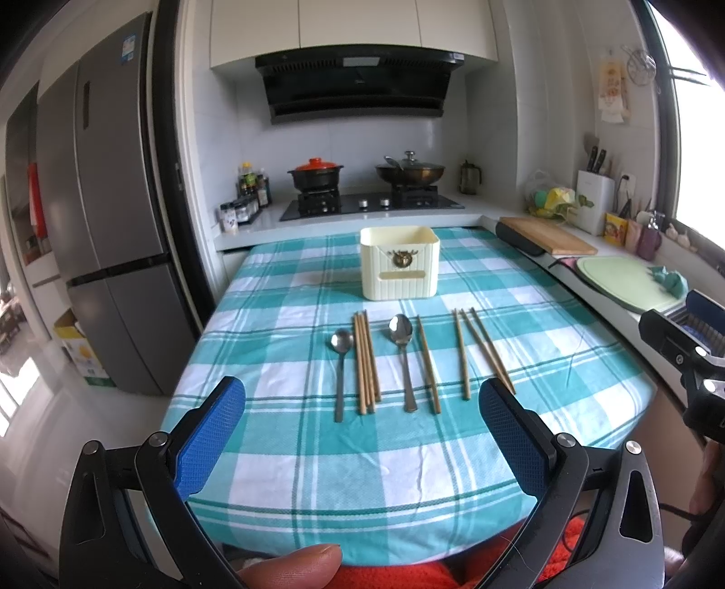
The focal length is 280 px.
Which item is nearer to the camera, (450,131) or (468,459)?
(468,459)

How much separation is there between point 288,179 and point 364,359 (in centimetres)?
124.9

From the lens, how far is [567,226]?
868 millimetres

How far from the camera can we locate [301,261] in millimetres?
808

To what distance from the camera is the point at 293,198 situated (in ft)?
4.657

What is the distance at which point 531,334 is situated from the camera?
1.508 feet

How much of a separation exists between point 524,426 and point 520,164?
1272mm

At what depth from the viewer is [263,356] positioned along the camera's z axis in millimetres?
462

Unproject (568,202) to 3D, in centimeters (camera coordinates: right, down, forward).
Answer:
(82.3, -38.4, 82.9)

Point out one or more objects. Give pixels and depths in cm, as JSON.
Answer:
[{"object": "cream ribbed plastic holder", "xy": [400, 263], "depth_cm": 54.9}, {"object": "teal-checked worktop", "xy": [290, 453], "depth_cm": 30.0}]

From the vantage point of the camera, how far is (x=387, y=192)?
141.5cm

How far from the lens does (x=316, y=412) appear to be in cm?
35.8

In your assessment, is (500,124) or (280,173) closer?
(500,124)

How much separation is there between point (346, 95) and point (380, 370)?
4.076ft

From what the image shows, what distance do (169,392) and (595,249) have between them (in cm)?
195.9

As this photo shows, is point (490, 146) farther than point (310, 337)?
Yes

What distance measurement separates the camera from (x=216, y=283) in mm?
951

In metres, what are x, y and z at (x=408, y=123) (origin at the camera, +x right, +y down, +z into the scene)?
(0.261, -0.952, 1.284)
